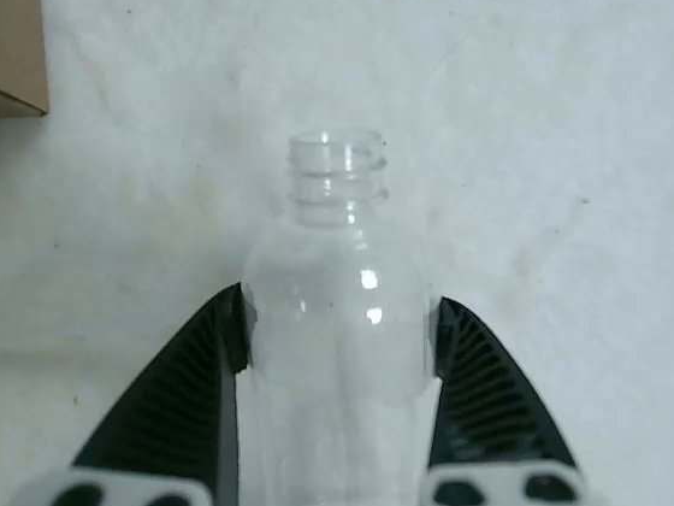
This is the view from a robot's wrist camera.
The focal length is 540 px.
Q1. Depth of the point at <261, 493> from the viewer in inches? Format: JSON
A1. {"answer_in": 6.3}

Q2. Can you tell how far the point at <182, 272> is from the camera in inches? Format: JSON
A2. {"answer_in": 6.3}

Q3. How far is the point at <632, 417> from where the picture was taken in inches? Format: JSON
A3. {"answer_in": 6.7}

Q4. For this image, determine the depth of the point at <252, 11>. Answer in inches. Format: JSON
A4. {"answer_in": 6.3}

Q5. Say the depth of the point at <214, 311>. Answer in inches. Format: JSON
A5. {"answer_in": 5.0}

